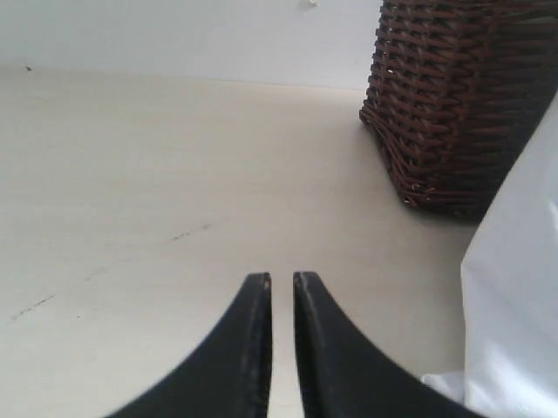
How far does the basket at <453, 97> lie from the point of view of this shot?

~13.7 inches

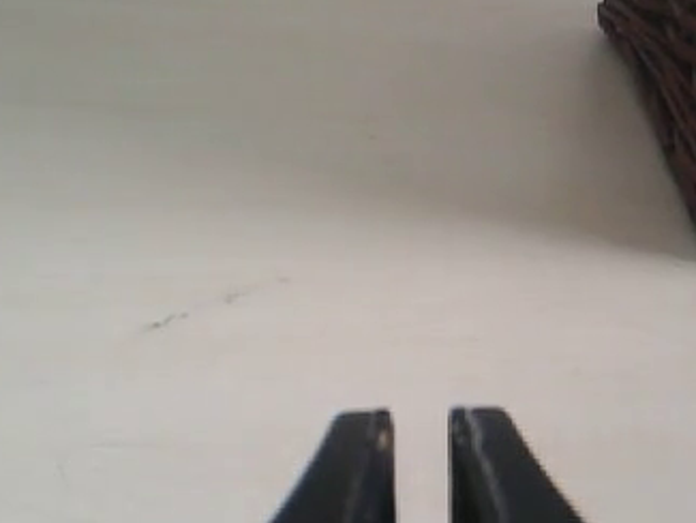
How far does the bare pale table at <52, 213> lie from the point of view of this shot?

~16.5 inches

